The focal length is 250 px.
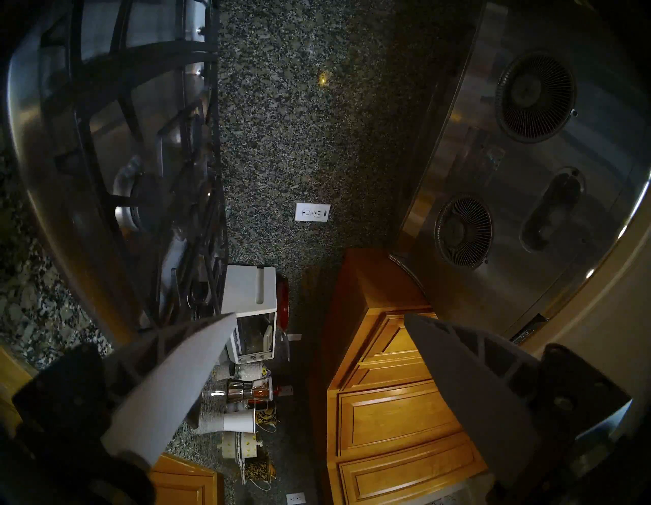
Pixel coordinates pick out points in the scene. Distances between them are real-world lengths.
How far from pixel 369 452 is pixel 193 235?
1.506 m

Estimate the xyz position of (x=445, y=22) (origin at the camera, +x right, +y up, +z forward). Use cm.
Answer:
(30.6, 55.9, 48.7)

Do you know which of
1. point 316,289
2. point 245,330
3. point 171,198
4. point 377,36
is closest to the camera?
point 171,198

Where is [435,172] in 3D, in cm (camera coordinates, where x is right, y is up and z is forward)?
(33.9, 23.2, 70.4)

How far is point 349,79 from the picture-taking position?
1.857 ft

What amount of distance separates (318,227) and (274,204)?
17.4 centimetres

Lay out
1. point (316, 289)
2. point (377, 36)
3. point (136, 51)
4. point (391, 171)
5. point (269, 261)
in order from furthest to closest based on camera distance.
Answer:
1. point (316, 289)
2. point (269, 261)
3. point (391, 171)
4. point (377, 36)
5. point (136, 51)

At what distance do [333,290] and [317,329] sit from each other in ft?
1.070

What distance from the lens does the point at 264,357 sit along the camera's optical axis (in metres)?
0.989

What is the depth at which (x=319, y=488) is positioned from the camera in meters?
1.309

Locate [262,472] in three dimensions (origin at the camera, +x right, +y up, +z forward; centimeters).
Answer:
(-33.2, -125.0, 120.8)

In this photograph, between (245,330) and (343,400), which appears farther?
(343,400)

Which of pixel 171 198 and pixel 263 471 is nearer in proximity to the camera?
pixel 171 198

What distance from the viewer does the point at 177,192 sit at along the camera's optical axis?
0.323 metres

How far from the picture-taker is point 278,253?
909 mm

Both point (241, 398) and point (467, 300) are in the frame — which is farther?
point (241, 398)

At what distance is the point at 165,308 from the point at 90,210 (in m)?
0.181

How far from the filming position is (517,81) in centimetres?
44.3

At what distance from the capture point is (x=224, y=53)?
487 millimetres

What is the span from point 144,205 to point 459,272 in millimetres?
723

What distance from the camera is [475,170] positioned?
0.597m

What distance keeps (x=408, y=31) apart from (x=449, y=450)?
2033mm

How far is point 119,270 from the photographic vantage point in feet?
0.618
